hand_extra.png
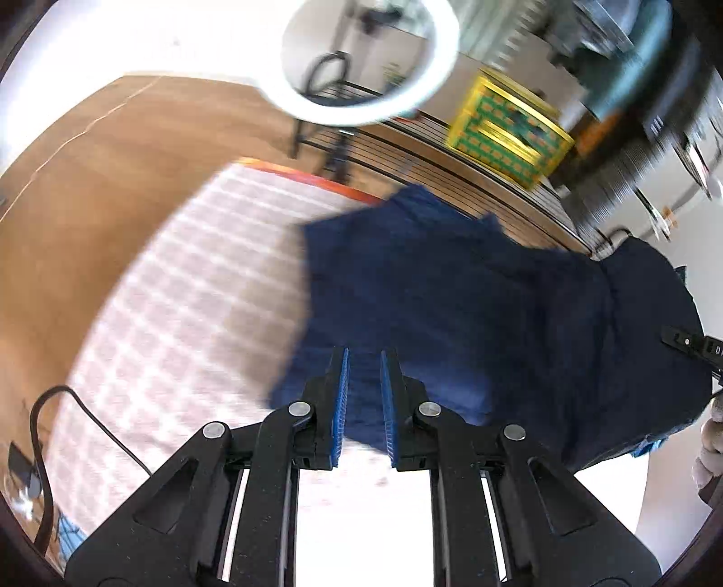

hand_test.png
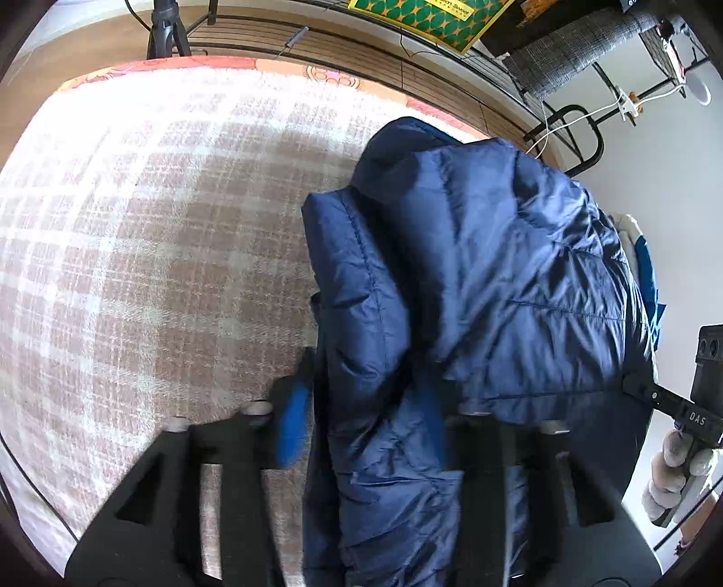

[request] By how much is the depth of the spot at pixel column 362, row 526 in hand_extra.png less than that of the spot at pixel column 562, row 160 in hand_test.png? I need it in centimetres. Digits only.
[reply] 91.0
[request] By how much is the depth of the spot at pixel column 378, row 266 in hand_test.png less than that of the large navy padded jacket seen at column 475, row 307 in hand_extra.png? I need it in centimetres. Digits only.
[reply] 22.0
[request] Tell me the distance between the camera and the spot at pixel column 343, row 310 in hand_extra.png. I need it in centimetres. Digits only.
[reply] 29.6
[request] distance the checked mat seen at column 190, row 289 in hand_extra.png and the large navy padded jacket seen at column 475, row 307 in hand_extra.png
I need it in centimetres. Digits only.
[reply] 35.7
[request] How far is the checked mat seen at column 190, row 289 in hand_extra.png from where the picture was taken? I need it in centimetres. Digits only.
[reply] 29.6
